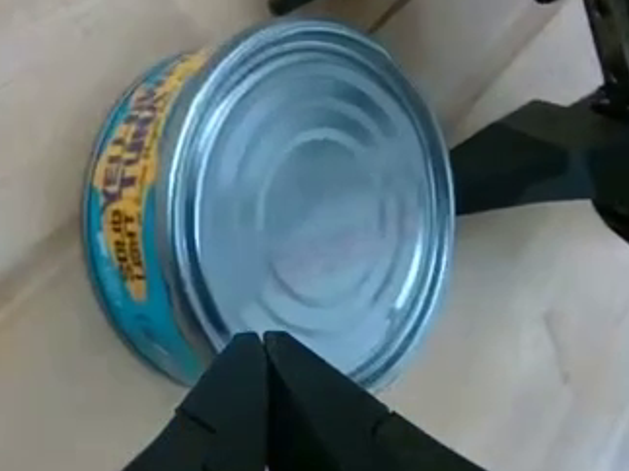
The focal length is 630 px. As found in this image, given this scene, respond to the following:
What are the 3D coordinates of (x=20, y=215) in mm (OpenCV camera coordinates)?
(-58, -4, 118)

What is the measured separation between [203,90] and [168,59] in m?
0.04

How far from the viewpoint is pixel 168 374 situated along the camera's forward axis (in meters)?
0.13

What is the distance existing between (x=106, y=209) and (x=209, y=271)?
0.03 m

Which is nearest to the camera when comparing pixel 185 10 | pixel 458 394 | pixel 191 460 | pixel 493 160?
pixel 191 460

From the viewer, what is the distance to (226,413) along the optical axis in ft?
0.24

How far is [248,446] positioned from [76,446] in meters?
0.08

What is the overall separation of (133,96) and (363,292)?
0.207 feet

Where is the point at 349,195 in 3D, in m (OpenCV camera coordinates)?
(0.007, -0.008, 0.135)

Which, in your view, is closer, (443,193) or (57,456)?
(57,456)

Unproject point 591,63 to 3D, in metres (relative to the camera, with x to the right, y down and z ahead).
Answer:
(0.110, -0.070, 0.278)

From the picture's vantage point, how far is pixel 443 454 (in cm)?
6.8

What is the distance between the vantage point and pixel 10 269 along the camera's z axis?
4.58 inches

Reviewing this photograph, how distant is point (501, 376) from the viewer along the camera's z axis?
0.24 m

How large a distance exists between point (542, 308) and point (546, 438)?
0.05 meters

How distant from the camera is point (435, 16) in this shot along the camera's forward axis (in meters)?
0.21

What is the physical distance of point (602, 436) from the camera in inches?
11.40

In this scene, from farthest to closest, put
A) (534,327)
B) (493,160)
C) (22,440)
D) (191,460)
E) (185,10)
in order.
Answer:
(534,327)
(493,160)
(185,10)
(22,440)
(191,460)

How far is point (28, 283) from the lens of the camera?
11.9 centimetres

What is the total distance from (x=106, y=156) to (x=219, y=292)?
0.124ft

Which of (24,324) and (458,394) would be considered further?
(458,394)

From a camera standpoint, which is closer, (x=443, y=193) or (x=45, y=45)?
(x=45, y=45)

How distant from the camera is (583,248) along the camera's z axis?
275mm
